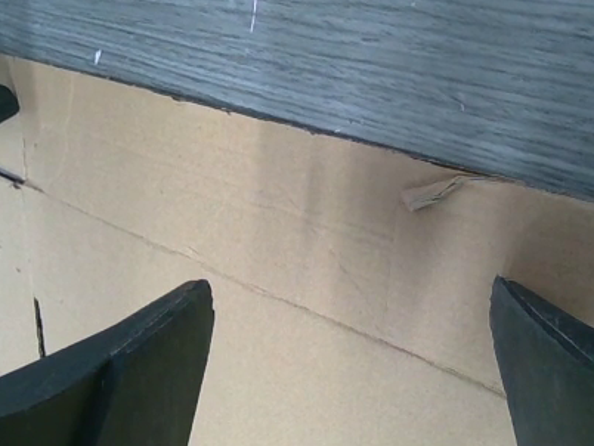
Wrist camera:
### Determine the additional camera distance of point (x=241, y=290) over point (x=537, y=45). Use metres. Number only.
0.084

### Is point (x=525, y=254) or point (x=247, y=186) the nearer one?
point (x=525, y=254)

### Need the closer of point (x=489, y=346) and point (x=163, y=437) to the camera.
point (x=163, y=437)

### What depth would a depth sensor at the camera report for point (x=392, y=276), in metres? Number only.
0.169

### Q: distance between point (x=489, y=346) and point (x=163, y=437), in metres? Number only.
0.088

